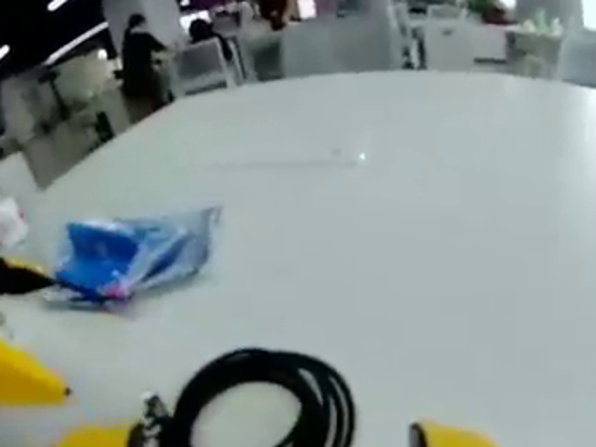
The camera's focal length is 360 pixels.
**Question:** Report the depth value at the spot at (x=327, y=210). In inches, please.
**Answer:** 14.5 in

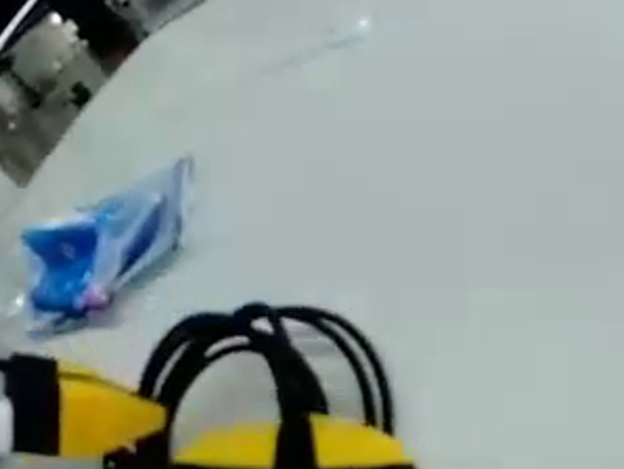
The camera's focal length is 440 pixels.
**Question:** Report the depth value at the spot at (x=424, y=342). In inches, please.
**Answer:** 6.5 in

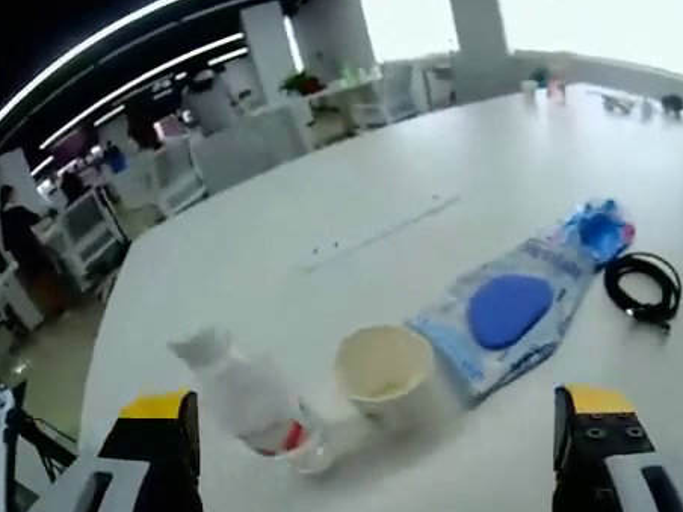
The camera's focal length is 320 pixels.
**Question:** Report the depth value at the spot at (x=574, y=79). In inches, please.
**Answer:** 63.8 in

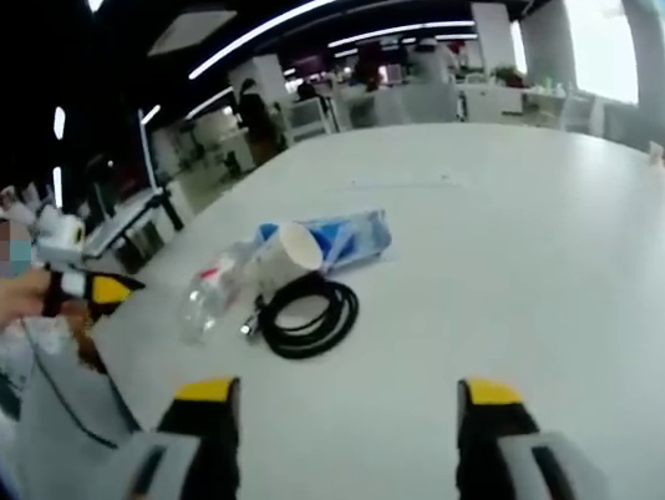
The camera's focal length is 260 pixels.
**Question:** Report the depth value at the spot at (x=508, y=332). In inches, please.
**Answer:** 7.7 in

